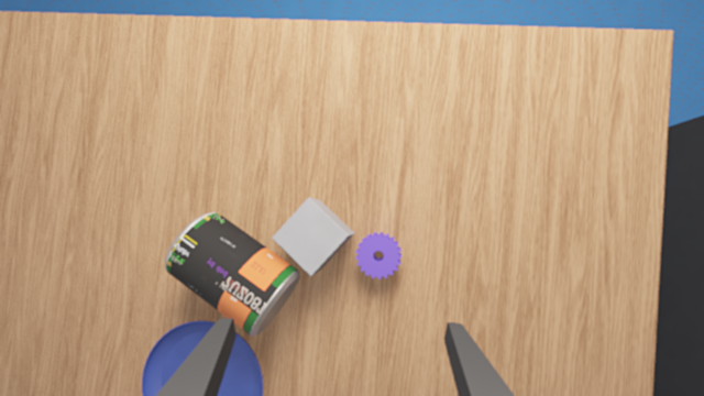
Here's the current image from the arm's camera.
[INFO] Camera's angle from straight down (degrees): 7
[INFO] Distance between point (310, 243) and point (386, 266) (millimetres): 79
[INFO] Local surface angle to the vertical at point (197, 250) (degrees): 76
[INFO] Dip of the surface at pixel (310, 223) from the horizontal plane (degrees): 0
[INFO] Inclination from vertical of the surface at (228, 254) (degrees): 56
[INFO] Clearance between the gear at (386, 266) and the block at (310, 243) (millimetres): 11
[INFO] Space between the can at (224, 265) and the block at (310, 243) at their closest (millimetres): 9
